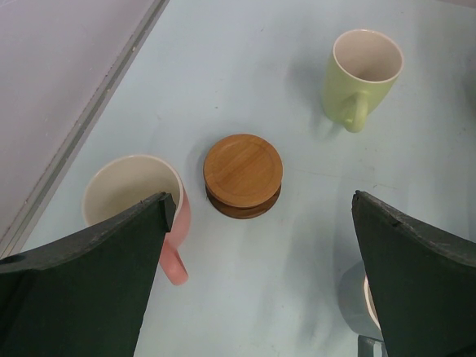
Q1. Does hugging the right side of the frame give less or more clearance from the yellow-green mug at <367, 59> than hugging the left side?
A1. Less.

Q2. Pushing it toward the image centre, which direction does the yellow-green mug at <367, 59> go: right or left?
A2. Left.

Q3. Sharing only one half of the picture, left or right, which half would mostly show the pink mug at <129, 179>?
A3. Left.

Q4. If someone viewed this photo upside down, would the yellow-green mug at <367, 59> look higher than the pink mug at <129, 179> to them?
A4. No.

